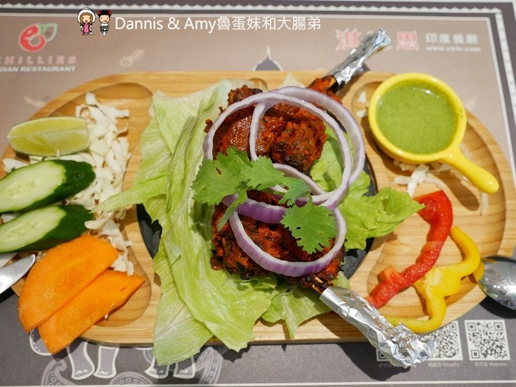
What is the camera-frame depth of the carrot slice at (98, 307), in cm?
40.0
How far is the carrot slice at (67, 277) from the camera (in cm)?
40.0
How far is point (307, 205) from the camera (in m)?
0.388
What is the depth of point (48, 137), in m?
0.423
